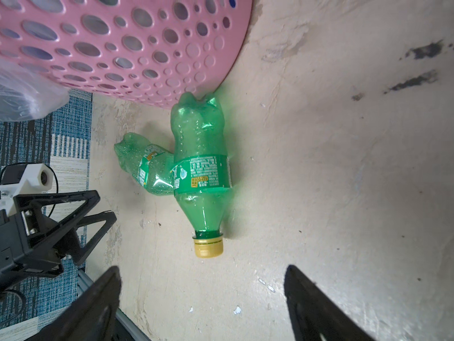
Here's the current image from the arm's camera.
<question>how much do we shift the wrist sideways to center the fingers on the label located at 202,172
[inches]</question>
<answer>It comes to 0.1 inches to the right.</answer>
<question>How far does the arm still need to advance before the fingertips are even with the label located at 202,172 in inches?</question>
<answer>About 4.0 inches, forward only.</answer>
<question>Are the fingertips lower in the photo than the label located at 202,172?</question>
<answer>Yes.</answer>
